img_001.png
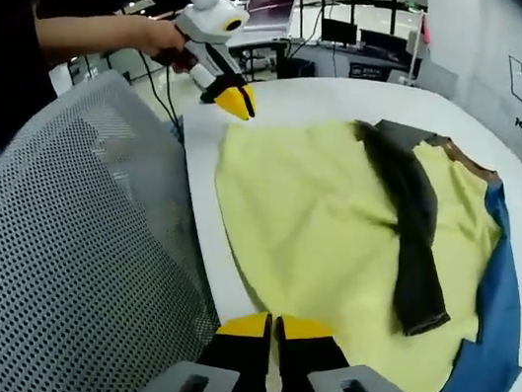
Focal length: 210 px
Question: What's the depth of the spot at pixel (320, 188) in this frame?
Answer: 19.9 centimetres

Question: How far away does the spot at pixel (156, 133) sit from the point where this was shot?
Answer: 23.7 centimetres

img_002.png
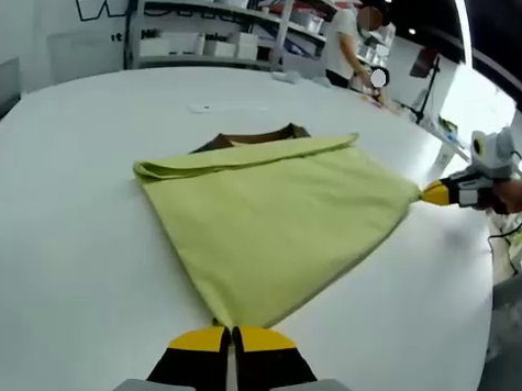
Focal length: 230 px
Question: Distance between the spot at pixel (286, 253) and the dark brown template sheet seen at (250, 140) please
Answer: 19.0 centimetres

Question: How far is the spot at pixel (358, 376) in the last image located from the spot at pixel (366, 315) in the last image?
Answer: 4.9 centimetres

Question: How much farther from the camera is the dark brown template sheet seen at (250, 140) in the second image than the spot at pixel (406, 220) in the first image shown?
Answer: 15.6 centimetres

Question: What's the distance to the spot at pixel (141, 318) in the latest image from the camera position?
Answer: 11.2 centimetres

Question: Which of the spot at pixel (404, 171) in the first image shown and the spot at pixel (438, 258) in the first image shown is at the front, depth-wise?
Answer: the spot at pixel (438, 258) in the first image shown

